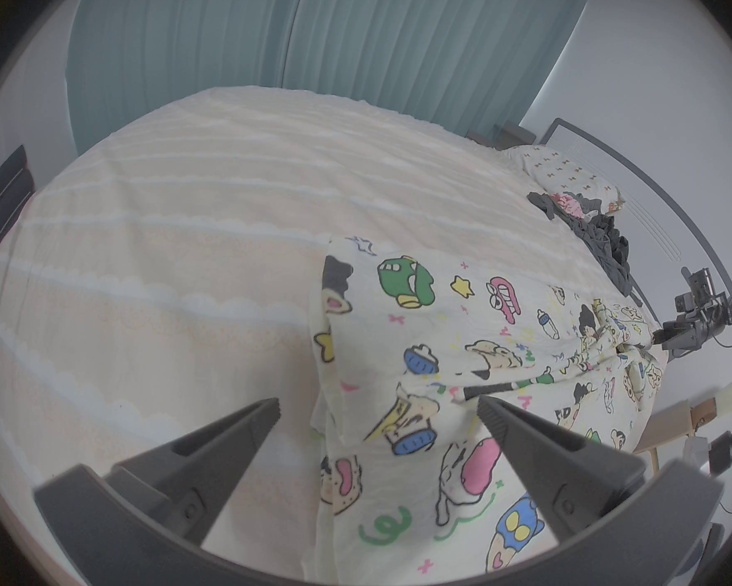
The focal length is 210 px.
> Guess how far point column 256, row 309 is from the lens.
About 0.126 m.
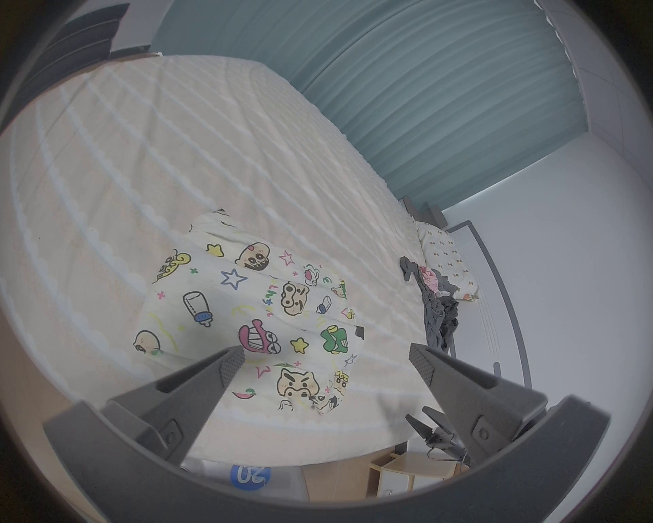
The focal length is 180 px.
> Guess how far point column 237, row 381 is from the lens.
About 0.165 m.
